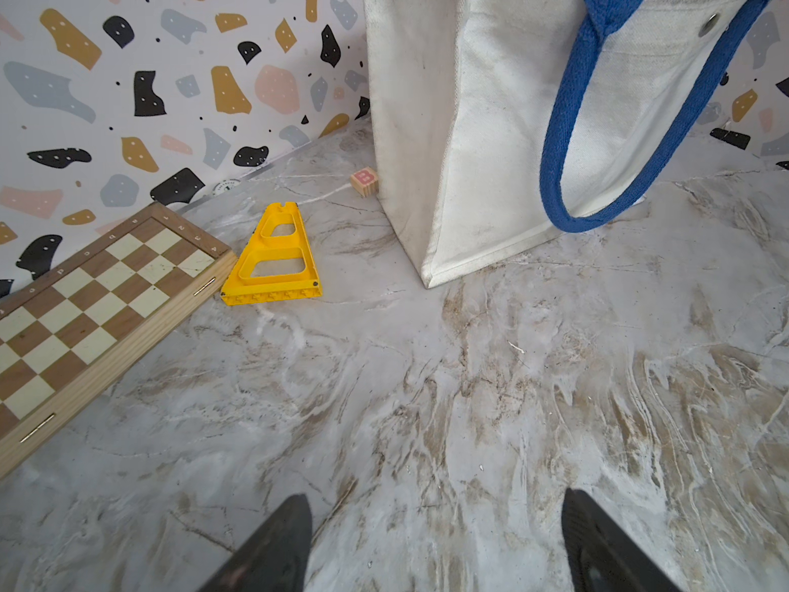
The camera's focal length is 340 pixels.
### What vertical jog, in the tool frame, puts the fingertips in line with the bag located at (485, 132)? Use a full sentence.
The up/down offset of the bag located at (485, 132) from the tool axis, in the gripper's own frame, is 8.8 cm up.

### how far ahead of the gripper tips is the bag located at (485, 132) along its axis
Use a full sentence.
The fingertips would draw even with the bag located at (485, 132) after a forward move of 22.3 cm.

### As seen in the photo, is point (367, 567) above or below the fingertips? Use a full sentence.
In the photo, point (367, 567) is below the fingertips.

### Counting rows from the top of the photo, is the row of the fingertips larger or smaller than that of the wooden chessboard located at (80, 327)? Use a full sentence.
The row number is larger for the fingertips.

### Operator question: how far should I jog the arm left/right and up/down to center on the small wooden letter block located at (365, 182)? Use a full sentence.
The in-plane displacement between the gripper axis and the small wooden letter block located at (365, 182) amounts to 9.3 cm to the left and 3.5 cm up.

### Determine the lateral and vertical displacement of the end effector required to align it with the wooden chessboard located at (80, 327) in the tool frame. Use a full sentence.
Aligning the claw with the wooden chessboard located at (80, 327) in the tool frame takes 31.2 cm to the left and 5.3 cm down.

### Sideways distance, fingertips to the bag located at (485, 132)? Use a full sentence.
The side offset from the fingertips to the bag located at (485, 132) works out to 3.4 cm to the right.

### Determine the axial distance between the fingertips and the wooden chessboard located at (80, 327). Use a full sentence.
The approach-axis offset between the TCP and the wooden chessboard located at (80, 327) is 19.9 cm.

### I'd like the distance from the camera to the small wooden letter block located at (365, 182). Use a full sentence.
In this image, the depth of the small wooden letter block located at (365, 182) is roughly 42.7 cm.

